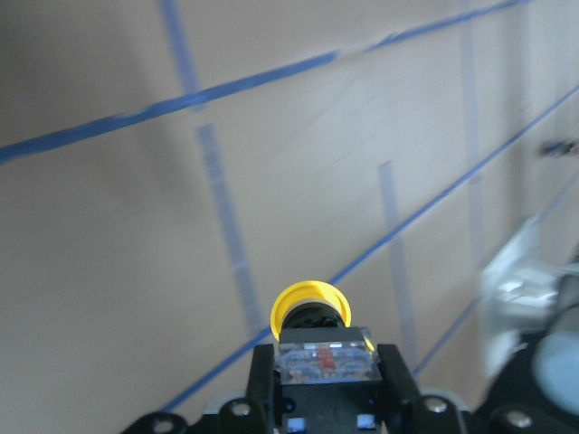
- Find the distance between point (x=261, y=102) and the camera. In inches, please.
- About 15.7 inches.
- please estimate depth for point (x=194, y=389)
In inches, please.
- About 15.1 inches.
- Let me know the depth of point (x=223, y=287). In inches, please.
- About 15.4 inches.
- How far is point (x=336, y=121) from point (x=223, y=287)? In inches, please.
- About 8.8 inches.
- How far away does point (x=373, y=146) sit from the point where this was shot? In inches, please.
- About 20.7 inches.
- ok so point (x=431, y=195) and point (x=62, y=411), which one is further away from the camera in this shot
- Point (x=431, y=195).
